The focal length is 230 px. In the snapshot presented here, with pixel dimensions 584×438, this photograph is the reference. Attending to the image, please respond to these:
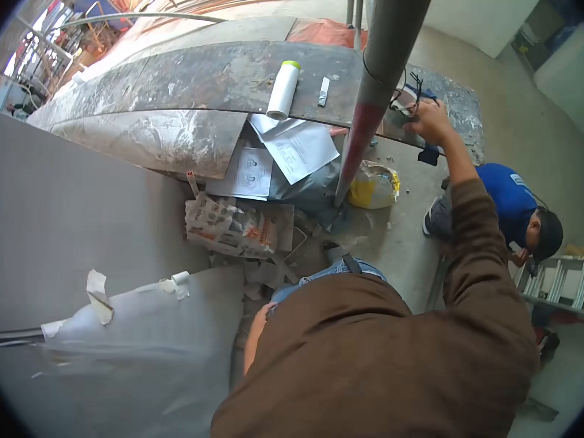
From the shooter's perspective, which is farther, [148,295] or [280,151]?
[280,151]

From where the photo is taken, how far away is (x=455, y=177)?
33.3 cm

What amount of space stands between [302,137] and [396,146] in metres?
0.702

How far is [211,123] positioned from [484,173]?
118.7cm

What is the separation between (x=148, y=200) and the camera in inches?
30.76

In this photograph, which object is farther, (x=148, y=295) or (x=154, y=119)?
(x=154, y=119)

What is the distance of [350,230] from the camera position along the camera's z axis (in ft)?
4.401

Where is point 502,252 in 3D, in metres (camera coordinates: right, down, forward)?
(0.324, 0.054, 0.228)

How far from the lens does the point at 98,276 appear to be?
50.0 cm

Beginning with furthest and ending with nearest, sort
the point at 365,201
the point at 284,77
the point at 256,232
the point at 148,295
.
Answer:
the point at 365,201 → the point at 256,232 → the point at 148,295 → the point at 284,77

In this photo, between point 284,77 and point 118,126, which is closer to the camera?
point 284,77

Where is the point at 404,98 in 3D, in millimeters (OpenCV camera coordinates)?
(286, -306, 461)

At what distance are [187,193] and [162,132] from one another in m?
0.351

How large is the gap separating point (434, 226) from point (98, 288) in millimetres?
1366

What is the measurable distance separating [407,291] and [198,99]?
58.78 inches

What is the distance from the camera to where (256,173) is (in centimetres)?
94.3

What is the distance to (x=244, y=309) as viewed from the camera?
4.369 feet

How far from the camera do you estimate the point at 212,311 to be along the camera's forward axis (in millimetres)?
1021

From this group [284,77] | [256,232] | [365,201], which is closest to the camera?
[284,77]

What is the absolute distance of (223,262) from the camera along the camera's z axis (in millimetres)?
1518

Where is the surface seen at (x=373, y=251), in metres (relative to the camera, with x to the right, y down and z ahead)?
(0.500, 0.204, 1.321)

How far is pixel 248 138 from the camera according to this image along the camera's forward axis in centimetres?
93.6

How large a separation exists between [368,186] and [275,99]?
731mm
